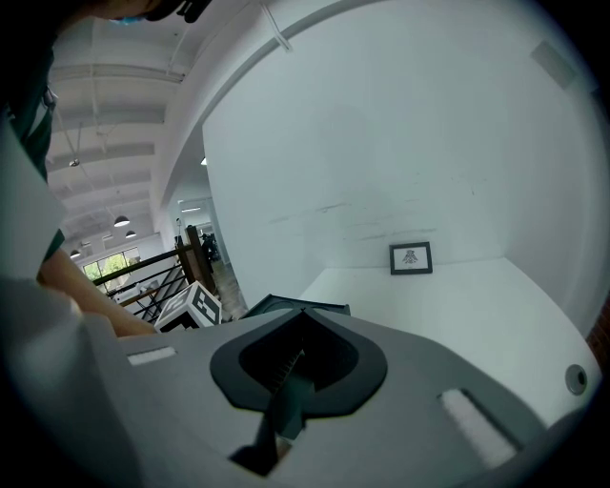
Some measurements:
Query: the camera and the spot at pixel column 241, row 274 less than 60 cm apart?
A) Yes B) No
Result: B) No
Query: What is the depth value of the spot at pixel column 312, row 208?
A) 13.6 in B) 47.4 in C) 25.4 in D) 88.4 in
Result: C) 25.4 in
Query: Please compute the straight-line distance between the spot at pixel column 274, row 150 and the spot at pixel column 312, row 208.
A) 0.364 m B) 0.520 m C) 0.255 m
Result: A) 0.364 m
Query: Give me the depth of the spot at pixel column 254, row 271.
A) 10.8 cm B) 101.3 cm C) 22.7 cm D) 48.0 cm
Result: B) 101.3 cm
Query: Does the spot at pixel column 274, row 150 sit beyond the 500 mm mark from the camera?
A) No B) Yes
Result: B) Yes
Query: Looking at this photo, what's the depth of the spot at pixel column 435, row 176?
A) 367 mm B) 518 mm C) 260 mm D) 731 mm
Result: A) 367 mm
